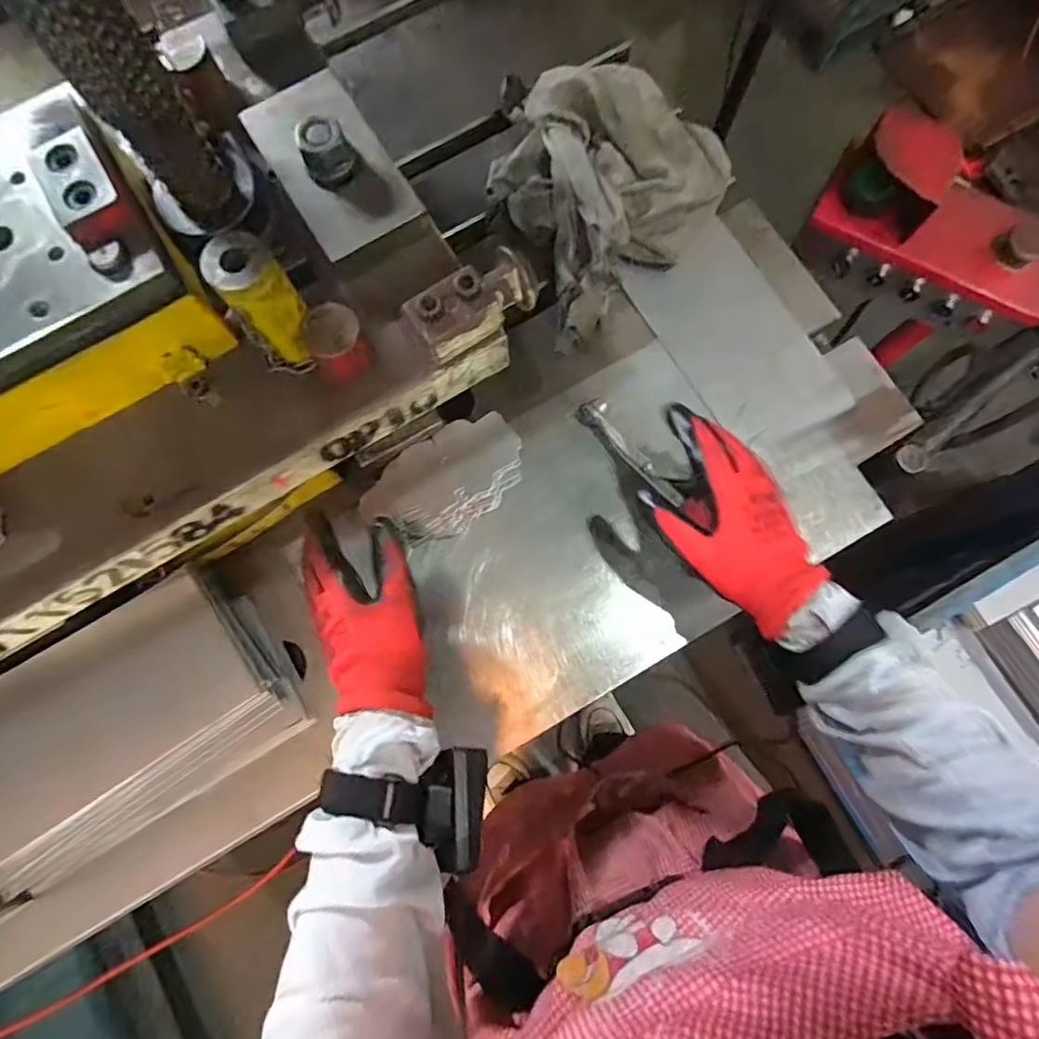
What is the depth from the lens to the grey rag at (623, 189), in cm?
55.3
